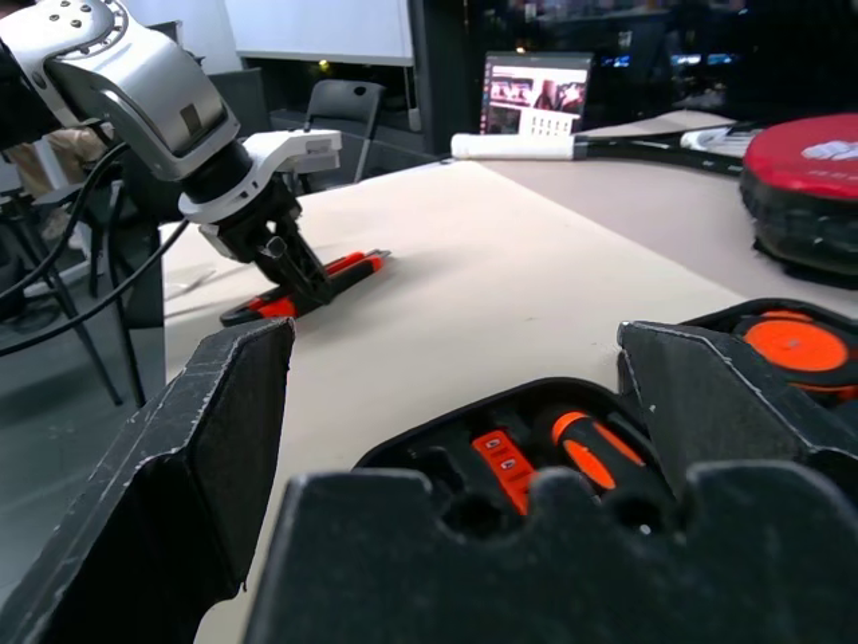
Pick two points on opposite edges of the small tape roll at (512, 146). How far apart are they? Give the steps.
Real size ≈ 15.4 cm
Endpoints: (452, 146), (573, 148)
Size in pixels = √((573 − 452)² + (148 − 146)²) = 121 px
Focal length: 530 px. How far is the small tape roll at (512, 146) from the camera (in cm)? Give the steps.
Distance from the camera = focal length × real size / size in pixels = 530 × 15.4 / 121 = 67.5 cm
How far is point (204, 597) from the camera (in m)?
0.066
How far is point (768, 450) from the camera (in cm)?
6.2
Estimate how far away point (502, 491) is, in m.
0.222
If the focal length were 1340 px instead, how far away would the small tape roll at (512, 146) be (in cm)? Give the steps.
Distance from the camera = focal length × real size / size in pixels = 1340 × 15.4 / 121 = 170.5 cm
